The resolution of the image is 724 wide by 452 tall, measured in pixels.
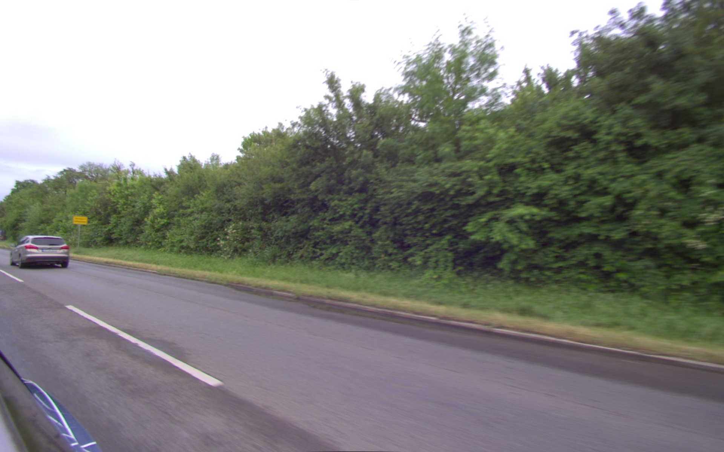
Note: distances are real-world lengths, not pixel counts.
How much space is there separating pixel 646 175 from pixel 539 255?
2838 millimetres

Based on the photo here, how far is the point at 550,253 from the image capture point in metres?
9.75

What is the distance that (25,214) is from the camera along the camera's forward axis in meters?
63.7

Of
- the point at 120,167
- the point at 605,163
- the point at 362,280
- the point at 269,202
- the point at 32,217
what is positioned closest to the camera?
the point at 605,163

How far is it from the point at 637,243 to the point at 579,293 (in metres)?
1.65

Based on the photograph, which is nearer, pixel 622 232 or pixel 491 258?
pixel 622 232

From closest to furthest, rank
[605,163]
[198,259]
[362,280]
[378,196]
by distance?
1. [605,163]
2. [362,280]
3. [378,196]
4. [198,259]

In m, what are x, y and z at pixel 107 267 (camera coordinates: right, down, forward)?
(-12.99, 2.17, 19.63)

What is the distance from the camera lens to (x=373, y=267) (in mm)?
13450

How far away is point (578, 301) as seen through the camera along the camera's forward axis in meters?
8.17

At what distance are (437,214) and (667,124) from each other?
5684 mm

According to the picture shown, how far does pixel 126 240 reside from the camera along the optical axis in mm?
30224

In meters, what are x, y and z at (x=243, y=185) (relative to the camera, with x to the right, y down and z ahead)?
(-6.17, -2.07, 20.52)

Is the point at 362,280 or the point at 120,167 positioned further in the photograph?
the point at 120,167

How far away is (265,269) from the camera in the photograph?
635 inches

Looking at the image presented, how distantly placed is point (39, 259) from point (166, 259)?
6585mm

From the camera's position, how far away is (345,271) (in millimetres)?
14394

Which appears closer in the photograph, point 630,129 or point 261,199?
point 630,129

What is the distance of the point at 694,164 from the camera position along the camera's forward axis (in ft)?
24.9

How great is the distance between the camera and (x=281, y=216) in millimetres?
17793

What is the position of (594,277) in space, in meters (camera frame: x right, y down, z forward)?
(5.65, 1.22, 8.91)

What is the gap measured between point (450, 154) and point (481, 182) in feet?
4.06

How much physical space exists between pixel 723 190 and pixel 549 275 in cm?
361
